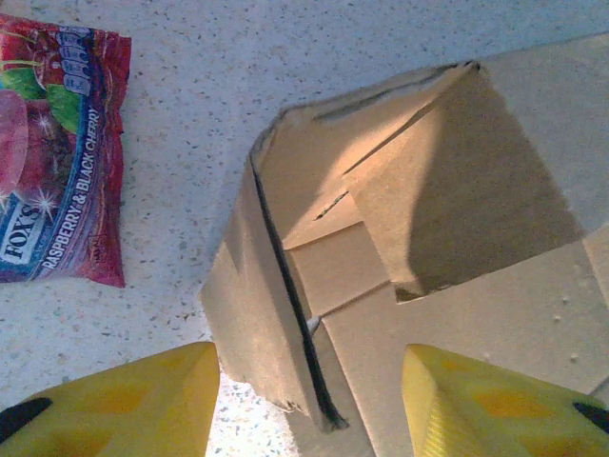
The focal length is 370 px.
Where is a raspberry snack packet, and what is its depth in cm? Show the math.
Location: (64, 75)
Opposite edges: (59, 277), (65, 26)
Span in the image = √((65 − 59)² + (277 − 26)²) = 251 px
Actual span ≈ 11.5 cm
Distance from the camera = focal length × actual span / span in the image = 370 × 11.5 / 251 = 17.0 cm
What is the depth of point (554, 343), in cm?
28.6
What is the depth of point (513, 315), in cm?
27.7
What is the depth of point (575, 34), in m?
0.389
